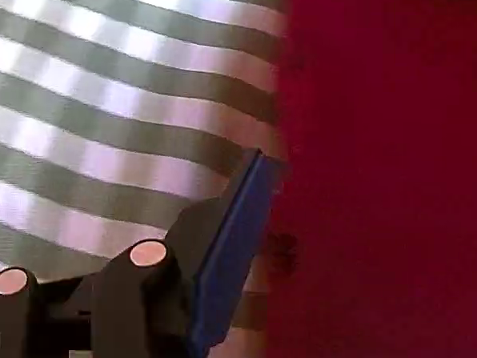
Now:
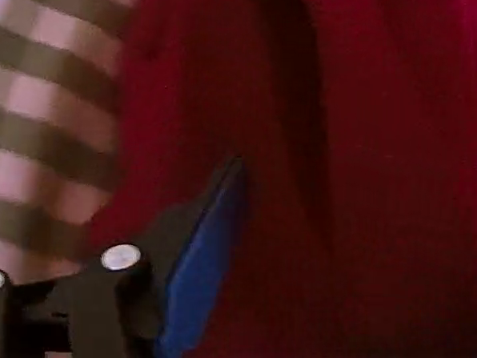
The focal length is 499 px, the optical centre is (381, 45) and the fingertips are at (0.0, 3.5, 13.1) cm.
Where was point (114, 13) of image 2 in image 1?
[261, 39]
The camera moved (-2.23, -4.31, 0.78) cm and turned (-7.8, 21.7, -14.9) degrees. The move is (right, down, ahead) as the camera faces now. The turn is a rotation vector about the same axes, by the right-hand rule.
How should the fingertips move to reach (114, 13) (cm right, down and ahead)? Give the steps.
Match in image 1: (261, 39)
Lens distortion: large, but it has little effect on this depth
Corrected for the turn = (261, 39) rotated by (7.8, -21.7, 14.9) degrees = (44, -103)
Shift in y = -103 - 13 = -116 px
Pixels from centre = -103 - 45 = -148 px
Depth = (focal length * move down - pixels from centre * move ahead) / shift = (499 * (-4.31) - (-148) * 0.78) / (-116) = (-2150.69 - (-115.44)) / (-116) = -2035.25 / (-116) = 17.5 cm
Right of the camera ~ -10.5 cm
Down from the camera ~ -1.3 cm
From the fingertips = (right, down, depth) - fingertips = (-10.5, -1.3, 17.5) - (0.0, 3.5, 13.1) = (-10.5, -4.8, 4.4) cm
Is that point where the fingertips would close? no
